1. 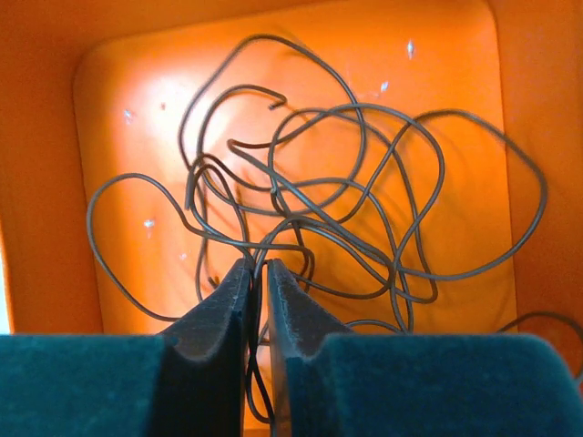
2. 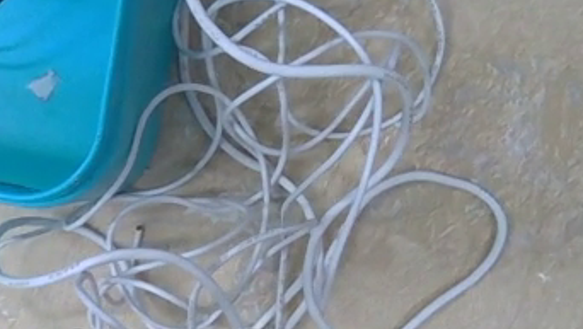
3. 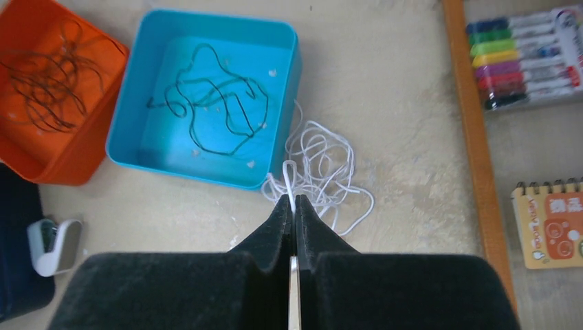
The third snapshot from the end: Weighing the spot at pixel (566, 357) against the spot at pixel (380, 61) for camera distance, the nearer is the spot at pixel (566, 357).
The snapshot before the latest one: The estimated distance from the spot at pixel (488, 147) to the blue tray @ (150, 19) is 10 cm.
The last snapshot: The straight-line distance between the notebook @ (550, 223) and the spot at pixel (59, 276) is 56 cm.
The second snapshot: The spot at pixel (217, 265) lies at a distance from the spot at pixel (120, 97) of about 7 cm.
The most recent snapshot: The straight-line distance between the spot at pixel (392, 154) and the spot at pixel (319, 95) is 11 cm.
